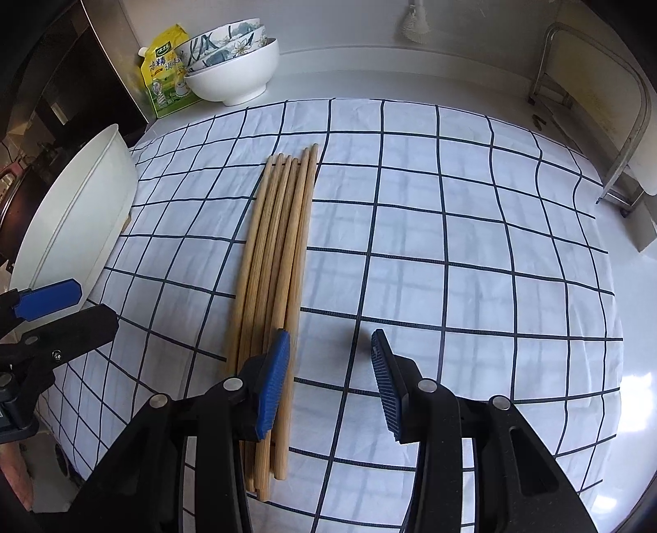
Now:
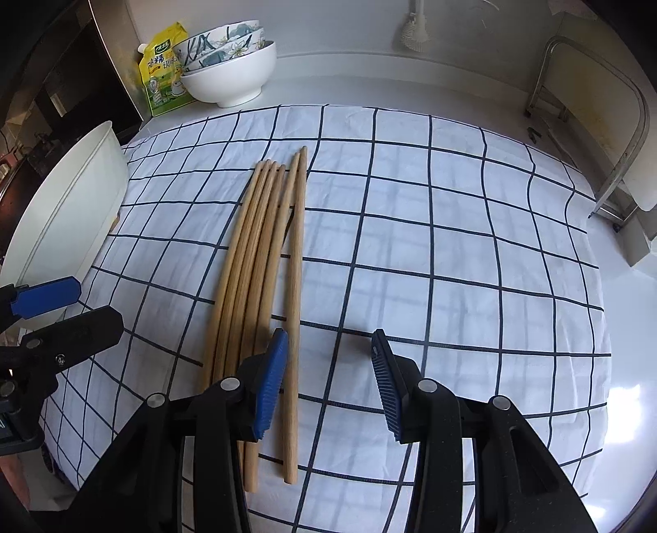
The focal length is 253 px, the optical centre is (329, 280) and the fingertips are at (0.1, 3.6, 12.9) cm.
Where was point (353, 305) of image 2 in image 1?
[371, 293]
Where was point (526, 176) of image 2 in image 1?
[533, 162]
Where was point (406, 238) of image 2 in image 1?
[419, 226]
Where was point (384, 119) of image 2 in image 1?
[391, 111]
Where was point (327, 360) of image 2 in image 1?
[346, 348]
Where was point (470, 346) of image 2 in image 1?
[486, 330]
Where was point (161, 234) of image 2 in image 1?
[175, 231]
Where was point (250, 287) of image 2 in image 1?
[271, 279]
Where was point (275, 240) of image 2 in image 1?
[289, 233]
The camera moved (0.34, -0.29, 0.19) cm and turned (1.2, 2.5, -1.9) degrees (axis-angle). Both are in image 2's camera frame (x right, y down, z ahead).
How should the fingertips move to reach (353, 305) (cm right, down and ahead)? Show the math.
Match in image 1: (371, 293)
Lens distortion: small
Corrected for the turn = (371, 293) rotated by (-1.2, -2.5, 1.9) degrees = (359, 299)
Parallax in x = 359 − 353 = 6 px, too small to triangulate
Depth ≈ 13.8 cm
Right of the camera = (x − centre x) × depth / focal length = (353 − 329) × 13.8 / 253 = 1.3 cm
Down from the camera = (y − centre y) × depth / focal length = (305 − 280) × 13.8 / 253 = 1.4 cm
Offset = (right, down, depth) − fingertips = (1.3, 1.4, 13.8) − (0.1, 3.6, 12.9) = (1.2, -2.2, 0.9) cm
If I closed now, would that point be between the fingertips? no
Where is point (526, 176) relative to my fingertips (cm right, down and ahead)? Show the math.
Match in image 1: (533, 162)
Lens distortion: too large to triangulate
Depth ≈ 15.3 cm
Right of the camera ≈ 16.7 cm
Down from the camera ≈ -8.8 cm
Offset = (right, down, depth) − fingertips = (16.7, -8.8, 15.3) − (0.1, 3.6, 12.9) = (16.6, -12.4, 2.4) cm
If I closed now, would that point be between the fingertips? no
